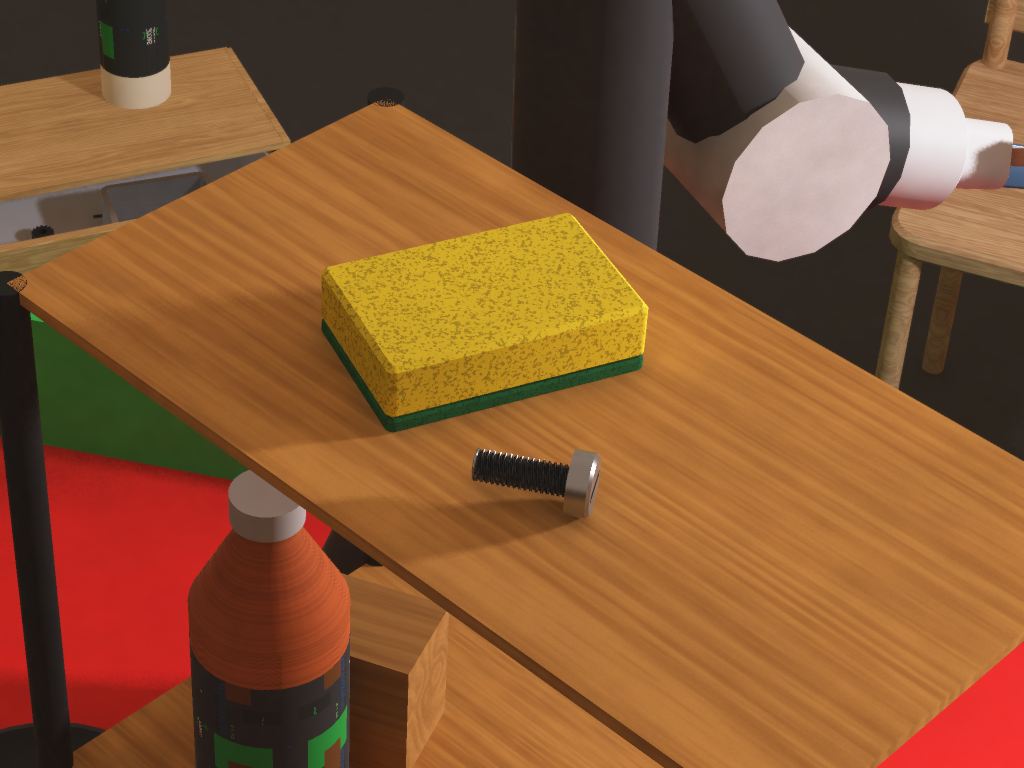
Which one is deeper in the image, the bottle @ (269, 641) or the bolt @ (544, 477)?
The bottle
From where the camera stands, is the spot at pixel (275, 458) or the spot at pixel (1016, 664) closer?
The spot at pixel (275, 458)
How far off is the sponge @ (481, 321) from whoever took this picture? Answer in inches.
33.4 inches
